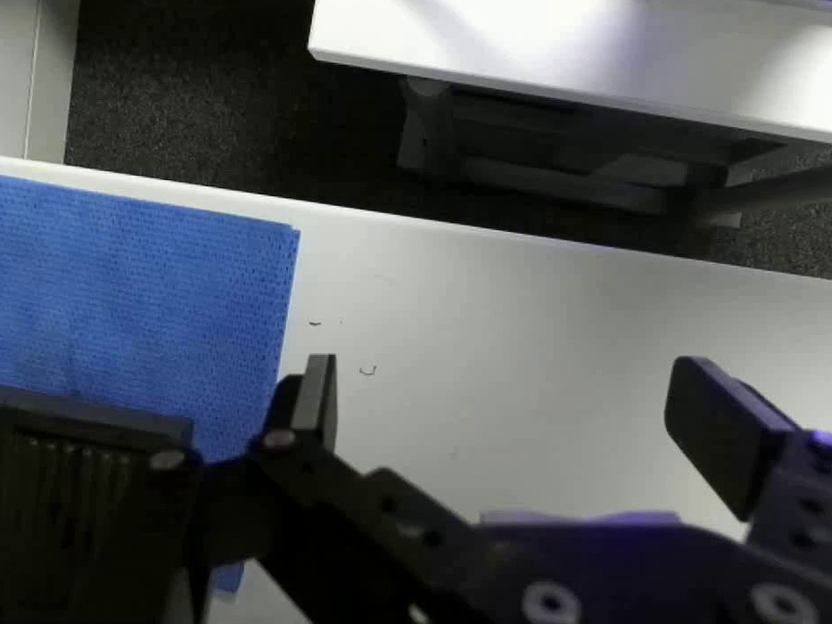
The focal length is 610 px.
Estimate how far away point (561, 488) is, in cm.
30.6
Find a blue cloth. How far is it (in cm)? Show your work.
Pixel: (69, 284)
Opposite edges: (42, 392), (77, 190)
Apparent span = √((77 − 42)² + (392 − 190)²) = 205 px
Actual span ≈ 11.5 cm
Distance = focal length × actual span / apparent span = 610 × 11.5 / 205 = 34.2 cm
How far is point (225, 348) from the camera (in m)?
0.327
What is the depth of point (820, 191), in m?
0.709
